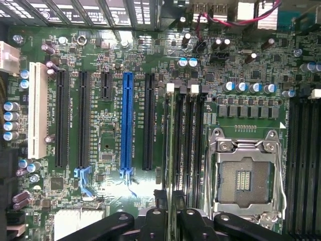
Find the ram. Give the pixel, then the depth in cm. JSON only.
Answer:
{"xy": [171, 146], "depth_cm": 19.5}

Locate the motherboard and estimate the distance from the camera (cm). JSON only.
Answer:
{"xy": [108, 150], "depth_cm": 19.5}

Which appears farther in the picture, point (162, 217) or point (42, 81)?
point (42, 81)

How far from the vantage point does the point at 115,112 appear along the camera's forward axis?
0.194 m

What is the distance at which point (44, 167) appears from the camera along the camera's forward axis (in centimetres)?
19.3

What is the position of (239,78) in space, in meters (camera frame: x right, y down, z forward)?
(0.080, -0.045, 0.198)

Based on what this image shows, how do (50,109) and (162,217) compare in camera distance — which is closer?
(162,217)

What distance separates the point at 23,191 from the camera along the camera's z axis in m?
0.193

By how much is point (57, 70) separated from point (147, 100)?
87mm

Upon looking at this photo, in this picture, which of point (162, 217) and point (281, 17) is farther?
point (281, 17)

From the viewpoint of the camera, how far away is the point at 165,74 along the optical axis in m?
0.195

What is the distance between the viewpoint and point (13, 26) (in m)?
0.188

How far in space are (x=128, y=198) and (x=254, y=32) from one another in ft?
0.648

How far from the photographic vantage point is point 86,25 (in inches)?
7.34

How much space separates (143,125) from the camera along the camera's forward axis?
19.6cm

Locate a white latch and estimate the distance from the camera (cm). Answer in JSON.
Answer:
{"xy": [169, 87], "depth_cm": 17.6}

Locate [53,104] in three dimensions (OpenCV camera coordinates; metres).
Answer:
(-0.104, -0.018, 0.192)

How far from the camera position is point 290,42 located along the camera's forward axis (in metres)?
0.199

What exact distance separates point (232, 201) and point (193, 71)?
136 mm

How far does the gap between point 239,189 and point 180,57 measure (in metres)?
0.145

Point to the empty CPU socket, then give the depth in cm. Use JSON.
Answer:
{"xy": [244, 175], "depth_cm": 19.8}
